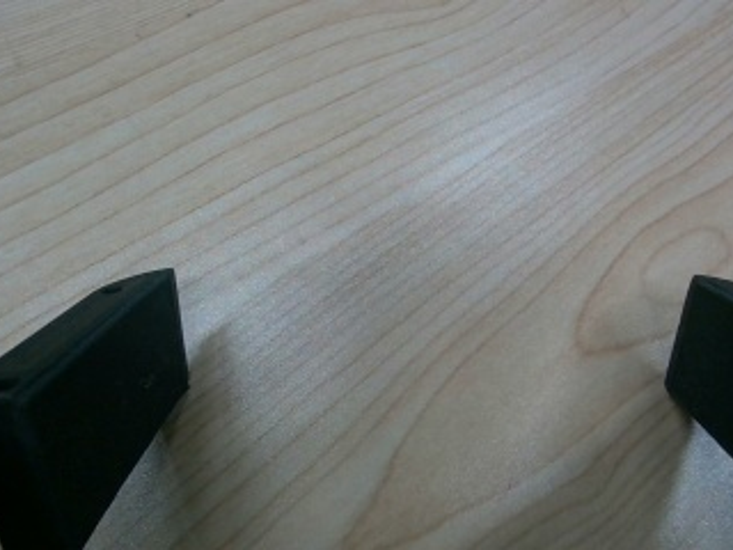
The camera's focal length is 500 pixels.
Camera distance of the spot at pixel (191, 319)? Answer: 104 millimeters
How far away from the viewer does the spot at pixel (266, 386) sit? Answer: 98 millimeters
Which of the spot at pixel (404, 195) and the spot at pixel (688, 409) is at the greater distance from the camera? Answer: the spot at pixel (404, 195)
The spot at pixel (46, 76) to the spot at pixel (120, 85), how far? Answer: 20 millimeters
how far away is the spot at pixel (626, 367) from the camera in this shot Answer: 98 millimeters
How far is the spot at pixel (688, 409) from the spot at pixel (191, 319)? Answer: 99 millimeters
